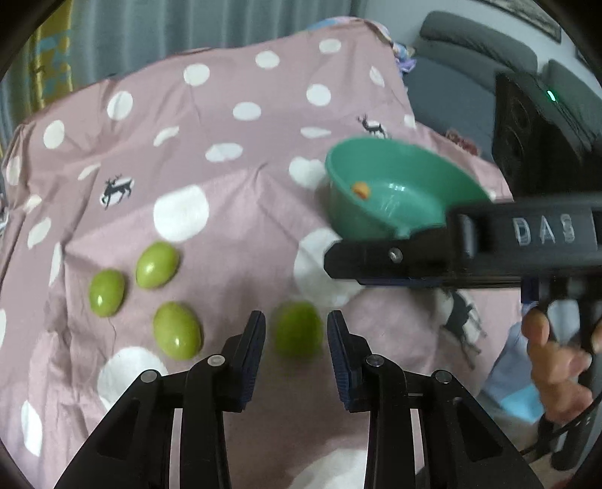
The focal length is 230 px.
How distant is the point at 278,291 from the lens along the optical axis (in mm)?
193

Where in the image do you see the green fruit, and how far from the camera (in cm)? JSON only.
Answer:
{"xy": [297, 331], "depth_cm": 14.7}

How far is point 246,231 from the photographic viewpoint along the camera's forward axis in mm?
239

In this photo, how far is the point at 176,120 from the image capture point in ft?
1.340

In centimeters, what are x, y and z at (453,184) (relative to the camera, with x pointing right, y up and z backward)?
(21.2, 9.8, -25.6)

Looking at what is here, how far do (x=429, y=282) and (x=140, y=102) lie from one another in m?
0.610

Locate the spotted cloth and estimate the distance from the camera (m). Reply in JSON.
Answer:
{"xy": [226, 211], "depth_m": 0.249}

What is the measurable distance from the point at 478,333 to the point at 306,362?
0.604 ft

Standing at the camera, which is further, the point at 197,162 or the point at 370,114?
the point at 370,114

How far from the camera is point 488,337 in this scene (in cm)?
17.6

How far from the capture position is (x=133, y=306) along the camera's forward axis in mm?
172

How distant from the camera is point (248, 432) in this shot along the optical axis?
0.117 m

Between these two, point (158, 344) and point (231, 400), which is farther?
point (158, 344)

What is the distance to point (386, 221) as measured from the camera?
0.157 m

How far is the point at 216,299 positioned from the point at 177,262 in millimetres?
54

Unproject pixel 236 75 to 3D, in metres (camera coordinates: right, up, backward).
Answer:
(-0.159, 0.459, -0.442)

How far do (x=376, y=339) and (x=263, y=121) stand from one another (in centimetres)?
48.6

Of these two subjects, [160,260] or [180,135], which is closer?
[160,260]

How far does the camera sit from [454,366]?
15.7 cm
